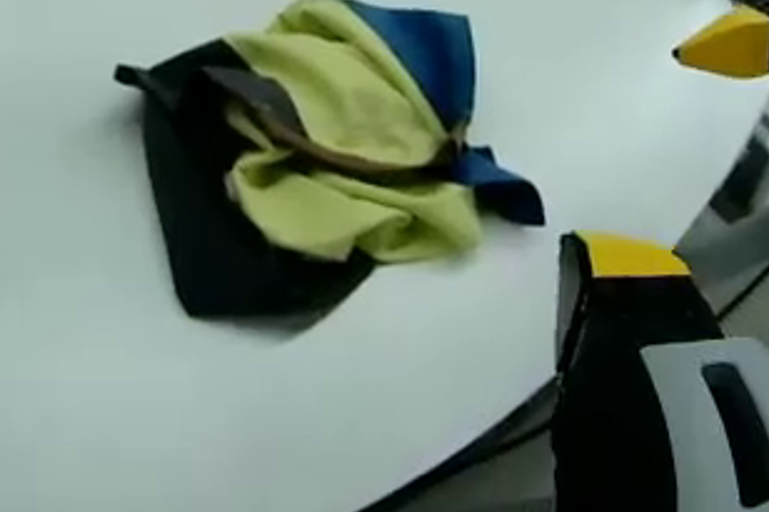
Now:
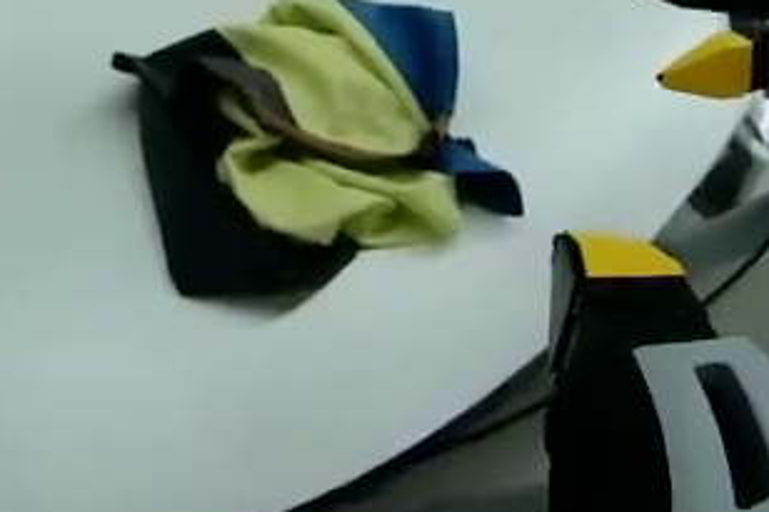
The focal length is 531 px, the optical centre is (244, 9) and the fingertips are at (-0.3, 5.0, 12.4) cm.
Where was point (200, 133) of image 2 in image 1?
[207, 147]
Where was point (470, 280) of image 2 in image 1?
[491, 295]
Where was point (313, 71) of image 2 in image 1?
[323, 80]
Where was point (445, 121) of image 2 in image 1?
[463, 129]
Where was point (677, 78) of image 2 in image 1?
[693, 55]
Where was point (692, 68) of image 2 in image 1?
[709, 44]
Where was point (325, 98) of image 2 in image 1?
[337, 108]
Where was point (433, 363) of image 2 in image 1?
[452, 381]
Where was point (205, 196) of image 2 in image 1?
[213, 212]
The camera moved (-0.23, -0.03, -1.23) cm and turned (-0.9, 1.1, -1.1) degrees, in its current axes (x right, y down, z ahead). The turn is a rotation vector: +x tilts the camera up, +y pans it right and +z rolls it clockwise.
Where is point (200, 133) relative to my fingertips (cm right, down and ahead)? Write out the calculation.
Same point in image 1: (207, 147)
Lens distortion: small
Corrected for the turn = (207, 147) rotated by (0.9, -1.1, 1.1) degrees = (194, 138)
Shift in x = 194 - 200 = -6 px, too small to triangulate
Estimated depth ≈ 32.7 cm
Right of the camera ≈ -2.7 cm
Down from the camera ≈ 7.8 cm
Offset = (right, down, depth) - fingertips = (-2.7, 7.8, 32.7) - (-0.3, 5.0, 12.4) = (-2.4, 2.8, 20.3) cm
Between the fingers? no
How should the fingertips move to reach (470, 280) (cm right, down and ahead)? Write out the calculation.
Same point in image 1: (491, 295)
Lens distortion: too large to triangulate
Estimated depth ≈ 27.9 cm
Right of the camera ≈ 14.2 cm
Down from the camera ≈ 17.0 cm
Offset = (right, down, depth) - fingertips = (14.2, 17.0, 27.9) - (-0.3, 5.0, 12.4) = (14.5, 12.0, 15.5) cm
Between the fingers? no
